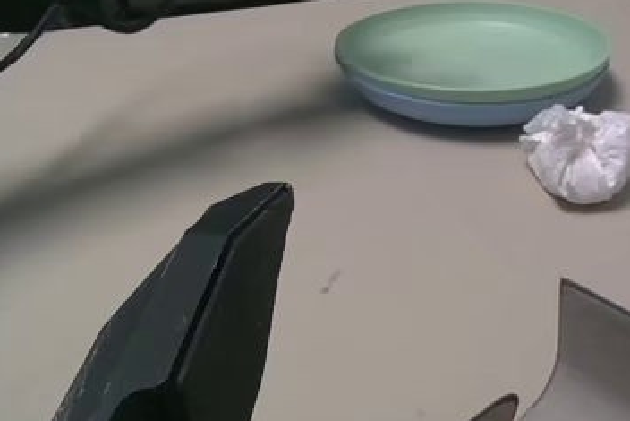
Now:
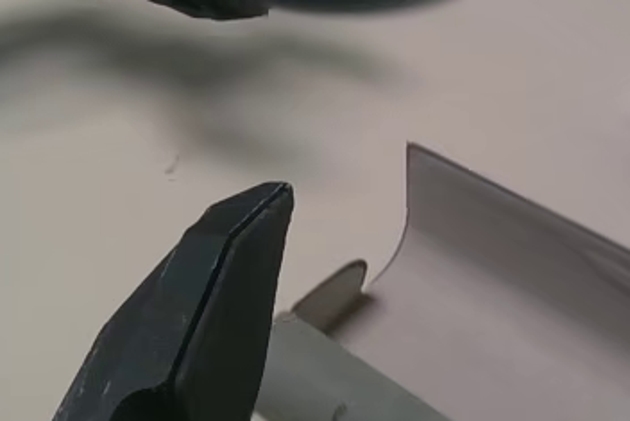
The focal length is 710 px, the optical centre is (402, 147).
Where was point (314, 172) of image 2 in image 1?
[461, 300]
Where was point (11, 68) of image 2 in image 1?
[188, 191]
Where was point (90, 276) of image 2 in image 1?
hidden
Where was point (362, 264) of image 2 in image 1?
[514, 398]
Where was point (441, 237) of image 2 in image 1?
[592, 374]
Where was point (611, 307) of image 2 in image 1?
out of view
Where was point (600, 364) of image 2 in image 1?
out of view
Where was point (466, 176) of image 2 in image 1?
[619, 313]
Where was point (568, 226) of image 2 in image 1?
out of view
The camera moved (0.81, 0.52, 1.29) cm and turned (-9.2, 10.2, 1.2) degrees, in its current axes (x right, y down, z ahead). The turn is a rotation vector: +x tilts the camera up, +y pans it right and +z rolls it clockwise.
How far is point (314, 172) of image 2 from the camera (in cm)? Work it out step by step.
Match in image 1: (461, 300)
Lens distortion: small
Without the rotation = (461, 300) rotated by (9.2, -10.2, -1.2) degrees = (336, 184)
Parallax in x = 336 − 314 = 22 px
Pixels from centre = 336 − 402 = -66 px
Depth = (focal length × move right − pixels from centre × move ahead) / parallax = (710 × 0.81 − (-66) × 1.29) / 22 = (575.1 − (-85.14)) / 22 = 660.24 / 22 = 30.0 cm
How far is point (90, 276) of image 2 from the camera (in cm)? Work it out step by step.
Match in image 1: hidden, so can't triangulate
Estimated depth ≈ 24.2 cm
